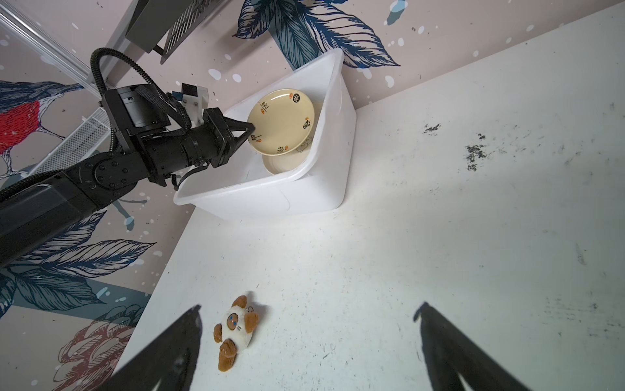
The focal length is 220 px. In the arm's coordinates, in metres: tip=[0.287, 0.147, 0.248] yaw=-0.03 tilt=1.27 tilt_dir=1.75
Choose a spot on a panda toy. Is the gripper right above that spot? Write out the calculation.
Panda toy: at (235, 330)
Going straight down, the gripper lands at: (425, 369)
Offset right in the picture ≈ -0.277 m
Offset up in the picture ≈ 0.063 m
Picture right, in the arm's axes = (cos(yaw), sin(yaw)) = (cos(-0.03), sin(-0.03)) = (1.000, -0.030)
Picture up, in the arm's axes = (-sin(yaw), cos(yaw)) = (0.030, 1.000)
Move = offset right · picture right + offset up · picture up = -0.277 · (1.000, -0.030) + 0.063 · (0.030, 1.000) = (-0.275, 0.071) m
Goal = tip + move = (0.287, 0.147) + (-0.275, 0.071) = (0.012, 0.218) m
Distance to move = √((-0.275)² + 0.071²) = 0.284 m
Lined up (within 0.02 m)? 0.284 ≥ 0.02, so no
